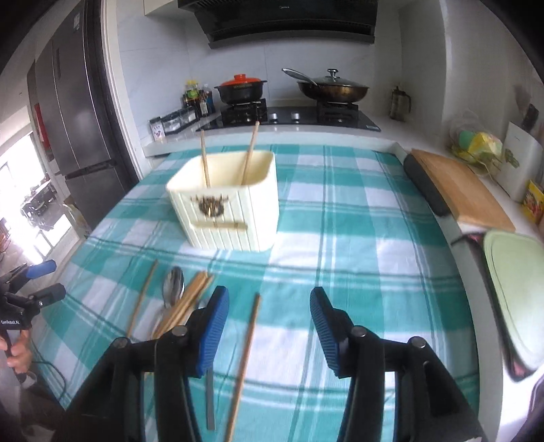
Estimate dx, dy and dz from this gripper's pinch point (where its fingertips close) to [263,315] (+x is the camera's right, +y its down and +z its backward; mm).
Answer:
(-8, 71, -136)

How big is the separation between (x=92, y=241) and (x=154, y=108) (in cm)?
74.3

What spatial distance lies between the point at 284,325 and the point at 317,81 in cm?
84.8

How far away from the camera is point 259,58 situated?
873mm

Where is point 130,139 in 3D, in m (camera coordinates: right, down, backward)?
(-0.596, -0.410, -0.686)

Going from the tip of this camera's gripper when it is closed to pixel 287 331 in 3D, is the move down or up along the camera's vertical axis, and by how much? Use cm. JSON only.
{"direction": "down", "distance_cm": 8.6}

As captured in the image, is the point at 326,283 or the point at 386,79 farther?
the point at 386,79

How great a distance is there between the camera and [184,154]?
72.5 centimetres

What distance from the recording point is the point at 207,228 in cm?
32.6

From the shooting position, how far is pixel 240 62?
2.950 feet

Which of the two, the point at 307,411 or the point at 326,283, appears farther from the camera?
the point at 326,283

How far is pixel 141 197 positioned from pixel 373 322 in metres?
0.64

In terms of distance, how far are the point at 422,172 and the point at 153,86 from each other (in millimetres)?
1153

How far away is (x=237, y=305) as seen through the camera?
0.28 meters

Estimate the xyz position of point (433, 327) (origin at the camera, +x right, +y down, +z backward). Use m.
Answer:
(0.234, 0.132, -0.206)

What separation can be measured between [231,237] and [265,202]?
3.29 inches

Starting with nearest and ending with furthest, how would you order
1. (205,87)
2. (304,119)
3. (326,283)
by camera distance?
(326,283) → (304,119) → (205,87)

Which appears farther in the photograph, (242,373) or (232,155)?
(232,155)

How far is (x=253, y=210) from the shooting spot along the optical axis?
0.942 feet

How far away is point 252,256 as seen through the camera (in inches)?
13.49

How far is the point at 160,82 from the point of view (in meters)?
0.75

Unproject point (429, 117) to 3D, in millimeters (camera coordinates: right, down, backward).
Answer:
(685, -500, -578)

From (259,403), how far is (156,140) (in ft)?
3.33

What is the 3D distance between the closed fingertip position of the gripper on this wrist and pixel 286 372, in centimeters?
14.8

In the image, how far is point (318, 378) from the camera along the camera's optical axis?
196mm

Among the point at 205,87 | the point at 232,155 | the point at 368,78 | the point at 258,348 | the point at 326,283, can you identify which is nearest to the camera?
the point at 258,348

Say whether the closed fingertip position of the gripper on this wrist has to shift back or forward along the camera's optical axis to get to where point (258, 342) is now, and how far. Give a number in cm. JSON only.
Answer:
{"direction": "forward", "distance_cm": 10.8}
